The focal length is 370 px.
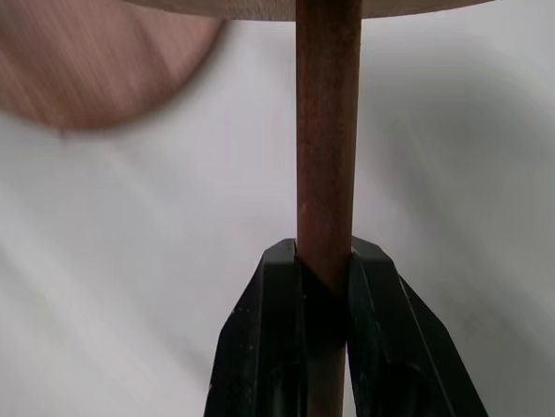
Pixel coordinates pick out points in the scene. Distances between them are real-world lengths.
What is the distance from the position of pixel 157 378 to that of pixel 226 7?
179 mm

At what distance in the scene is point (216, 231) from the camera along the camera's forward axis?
7.22 inches

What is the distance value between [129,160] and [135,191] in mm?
16

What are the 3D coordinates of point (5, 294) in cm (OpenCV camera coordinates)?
(-15.0, 4.7, 20.1)

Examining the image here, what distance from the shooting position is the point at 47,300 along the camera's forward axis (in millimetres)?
198

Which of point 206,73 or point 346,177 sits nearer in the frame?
point 346,177

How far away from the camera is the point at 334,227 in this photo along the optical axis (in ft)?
0.257

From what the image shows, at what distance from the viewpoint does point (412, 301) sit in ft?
0.224

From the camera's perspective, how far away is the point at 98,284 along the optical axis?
19.3cm

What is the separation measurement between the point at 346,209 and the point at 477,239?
0.119 meters

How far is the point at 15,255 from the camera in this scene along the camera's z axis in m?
0.199

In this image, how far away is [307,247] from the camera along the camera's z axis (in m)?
0.080

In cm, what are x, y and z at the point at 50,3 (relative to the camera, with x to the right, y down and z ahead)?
(-10.4, -9.4, 16.9)

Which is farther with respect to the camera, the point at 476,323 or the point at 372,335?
the point at 476,323

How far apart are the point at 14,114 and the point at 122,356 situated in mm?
138

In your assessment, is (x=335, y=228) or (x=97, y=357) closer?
(x=335, y=228)

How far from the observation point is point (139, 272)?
0.625 ft

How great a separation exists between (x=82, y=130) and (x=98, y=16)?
5.4cm

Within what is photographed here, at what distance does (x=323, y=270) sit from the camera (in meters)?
0.079

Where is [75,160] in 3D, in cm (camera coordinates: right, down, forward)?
(-10.4, -2.5, 19.0)
